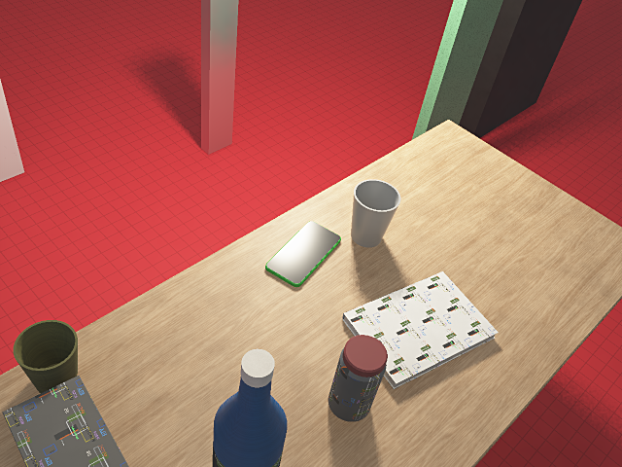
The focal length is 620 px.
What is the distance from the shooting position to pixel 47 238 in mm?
1836

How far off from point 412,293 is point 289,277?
0.670 ft

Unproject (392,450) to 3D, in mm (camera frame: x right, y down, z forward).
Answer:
(110, 294, 841)

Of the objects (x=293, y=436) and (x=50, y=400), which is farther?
(x=293, y=436)

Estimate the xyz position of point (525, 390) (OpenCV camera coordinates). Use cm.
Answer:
(32.2, 23.6, 93.5)

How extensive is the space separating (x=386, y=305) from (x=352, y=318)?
0.064m

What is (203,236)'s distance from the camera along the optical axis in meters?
1.921

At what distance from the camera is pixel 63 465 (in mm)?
709

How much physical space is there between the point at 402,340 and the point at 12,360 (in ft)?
3.535

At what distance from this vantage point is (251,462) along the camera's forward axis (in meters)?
0.621

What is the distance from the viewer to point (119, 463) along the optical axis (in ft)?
2.357

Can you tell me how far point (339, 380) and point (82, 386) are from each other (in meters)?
0.326

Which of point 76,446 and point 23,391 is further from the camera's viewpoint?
point 23,391

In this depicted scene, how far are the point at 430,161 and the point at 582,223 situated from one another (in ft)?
1.064

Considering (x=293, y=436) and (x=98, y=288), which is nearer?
(x=293, y=436)

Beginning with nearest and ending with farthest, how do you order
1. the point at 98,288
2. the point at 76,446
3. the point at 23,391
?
the point at 76,446 < the point at 23,391 < the point at 98,288

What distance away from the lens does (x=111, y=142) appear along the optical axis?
2.179 meters

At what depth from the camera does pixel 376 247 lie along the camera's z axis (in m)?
1.106

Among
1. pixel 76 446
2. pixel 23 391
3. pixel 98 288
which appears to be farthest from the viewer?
pixel 98 288

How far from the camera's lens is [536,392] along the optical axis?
3.071 feet

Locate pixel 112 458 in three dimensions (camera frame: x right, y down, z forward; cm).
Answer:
(-23.1, 26.1, 72.1)

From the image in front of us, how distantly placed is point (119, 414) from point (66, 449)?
0.358 ft

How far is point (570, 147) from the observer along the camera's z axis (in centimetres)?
252.0
